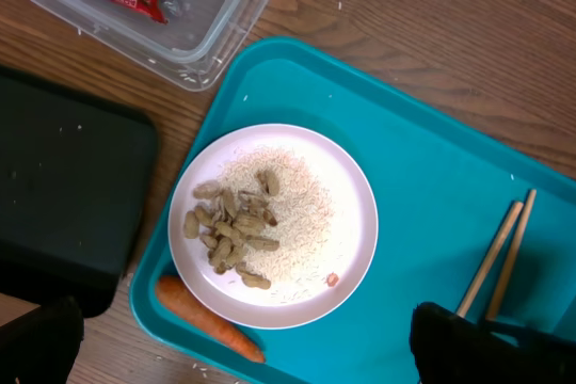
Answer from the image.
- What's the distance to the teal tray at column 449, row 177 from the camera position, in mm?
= 322
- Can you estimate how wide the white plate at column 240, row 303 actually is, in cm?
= 18.7
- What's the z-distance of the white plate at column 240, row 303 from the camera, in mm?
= 331
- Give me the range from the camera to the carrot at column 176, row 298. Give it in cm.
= 31.2
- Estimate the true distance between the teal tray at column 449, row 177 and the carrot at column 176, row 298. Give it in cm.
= 27.5
